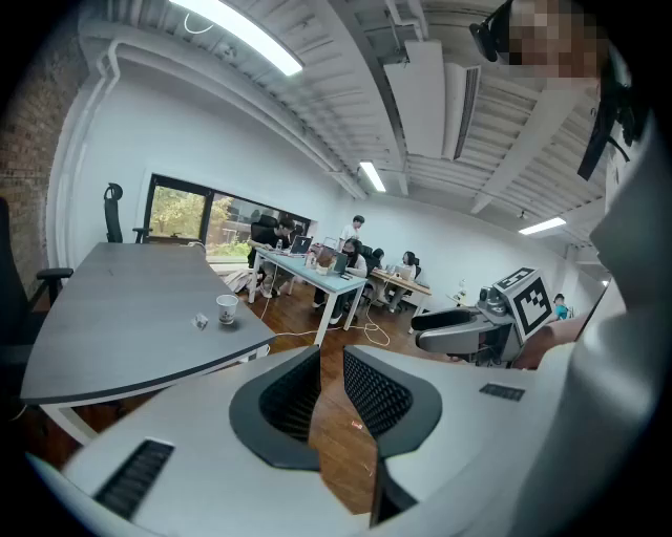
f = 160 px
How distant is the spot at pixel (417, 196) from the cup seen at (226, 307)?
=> The distance is about 15.1 feet.
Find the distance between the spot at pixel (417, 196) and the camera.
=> Around 12.2 feet.
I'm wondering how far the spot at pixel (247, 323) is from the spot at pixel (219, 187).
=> Just about 7.6 feet.
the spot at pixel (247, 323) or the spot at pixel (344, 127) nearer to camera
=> The spot at pixel (247, 323) sits closer.
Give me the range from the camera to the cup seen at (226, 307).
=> The camera is 1.5 feet from the cup seen at (226, 307).
